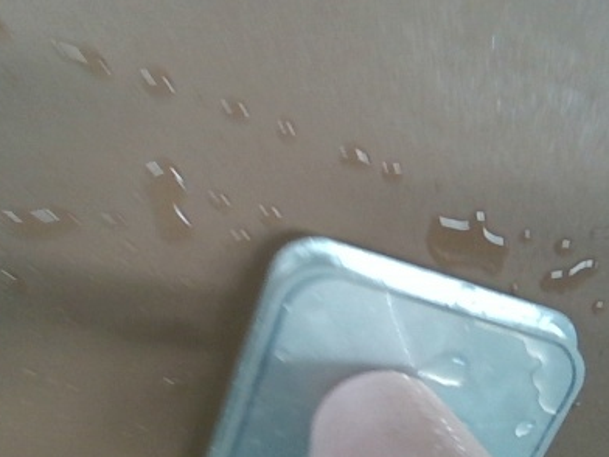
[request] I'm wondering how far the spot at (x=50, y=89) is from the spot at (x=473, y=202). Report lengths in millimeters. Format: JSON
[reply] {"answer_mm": 185}
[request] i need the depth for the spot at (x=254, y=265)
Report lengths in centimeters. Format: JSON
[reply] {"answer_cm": 27.2}
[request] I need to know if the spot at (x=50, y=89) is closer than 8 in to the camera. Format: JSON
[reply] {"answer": false}
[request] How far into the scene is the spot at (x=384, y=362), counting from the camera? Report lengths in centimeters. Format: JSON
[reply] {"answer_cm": 24.6}
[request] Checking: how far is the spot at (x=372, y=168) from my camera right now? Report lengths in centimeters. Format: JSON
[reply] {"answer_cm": 26.5}
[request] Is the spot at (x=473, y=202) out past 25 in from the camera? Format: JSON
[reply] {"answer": false}
